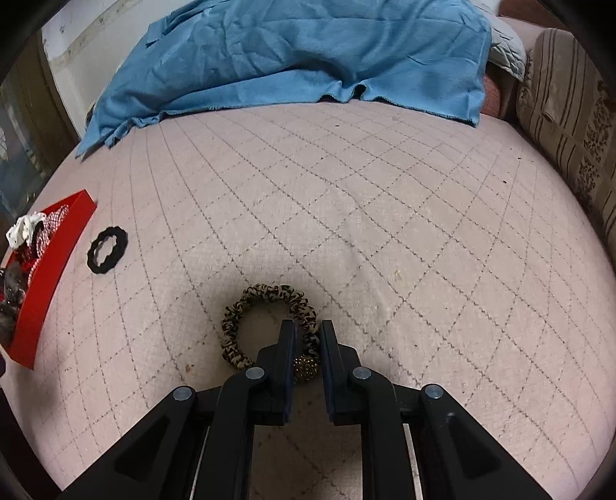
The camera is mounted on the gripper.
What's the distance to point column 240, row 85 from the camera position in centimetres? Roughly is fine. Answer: approx. 34 cm
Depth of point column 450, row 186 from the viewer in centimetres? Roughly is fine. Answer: approx. 18 cm
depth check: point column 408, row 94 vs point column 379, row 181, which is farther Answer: point column 408, row 94
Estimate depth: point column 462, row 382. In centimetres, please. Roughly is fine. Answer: approx. 10 cm
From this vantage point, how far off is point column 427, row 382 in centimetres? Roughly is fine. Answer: approx. 10 cm
